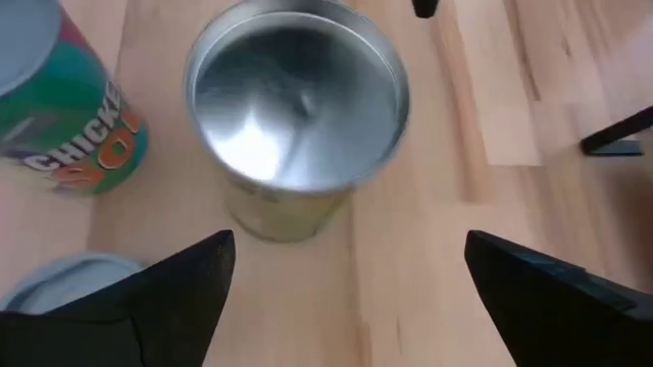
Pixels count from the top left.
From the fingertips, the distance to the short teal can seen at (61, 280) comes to 11.8 centimeters.
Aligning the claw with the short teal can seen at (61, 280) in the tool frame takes 11.5 centimeters left and 2.5 centimeters down.
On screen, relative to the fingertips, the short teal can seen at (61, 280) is lower.
